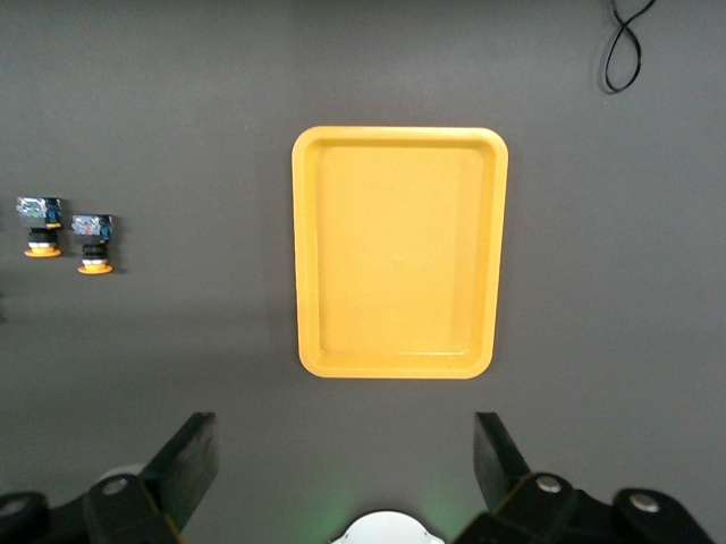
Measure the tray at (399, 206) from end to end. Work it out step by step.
True size: about 33.5 cm
Edges: (400, 127), (400, 377)
Apparent size = 377 - 127 = 250 px
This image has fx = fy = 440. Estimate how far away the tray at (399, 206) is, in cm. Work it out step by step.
Distance = focal length * true size / apparent size = 440 * 33.5 / 250 = 59.0 cm
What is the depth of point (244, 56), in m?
0.54
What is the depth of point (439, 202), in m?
0.58
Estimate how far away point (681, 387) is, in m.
0.64
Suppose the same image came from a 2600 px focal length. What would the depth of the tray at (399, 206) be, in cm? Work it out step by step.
Distance = focal length * true size / apparent size = 2600 * 33.5 / 250 = 348.4 cm
